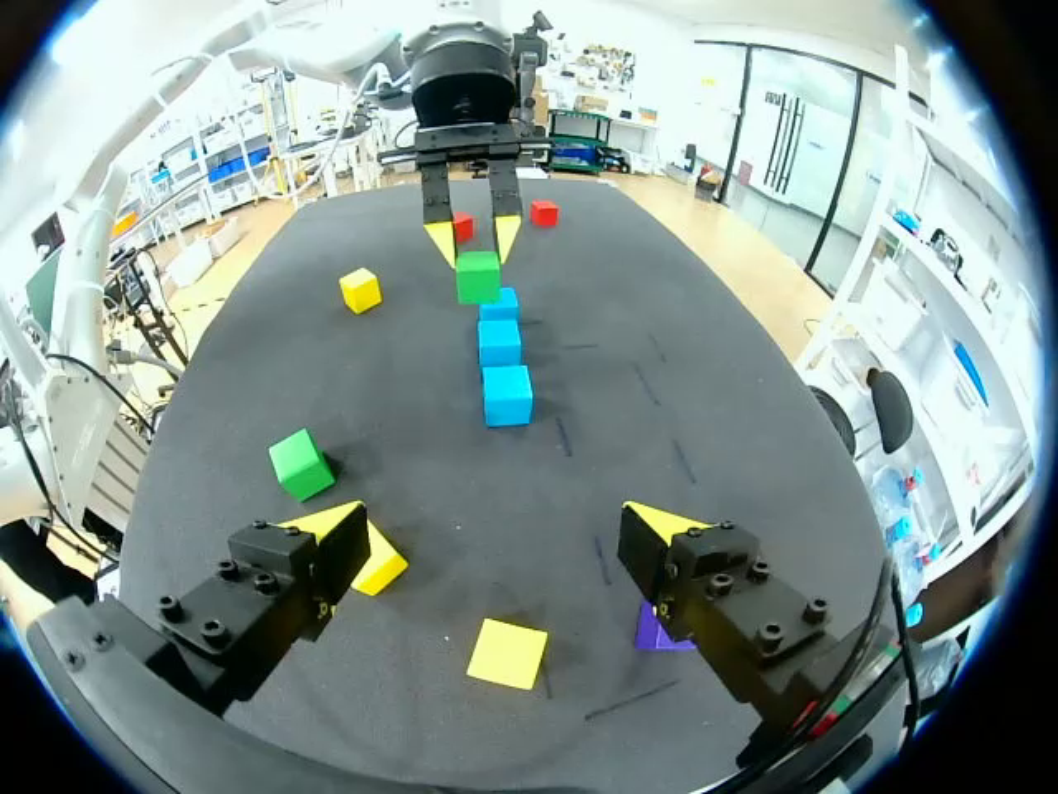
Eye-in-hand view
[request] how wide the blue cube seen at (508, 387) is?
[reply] The width of the blue cube seen at (508, 387) is 0.030 metres.
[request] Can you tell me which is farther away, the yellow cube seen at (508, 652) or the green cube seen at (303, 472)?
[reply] Between the yellow cube seen at (508, 652) and the green cube seen at (303, 472), the object deeper in the scene is the green cube.
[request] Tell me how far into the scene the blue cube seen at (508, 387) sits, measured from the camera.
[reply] The blue cube seen at (508, 387) lies at roughly 0.226 metres from the camera.
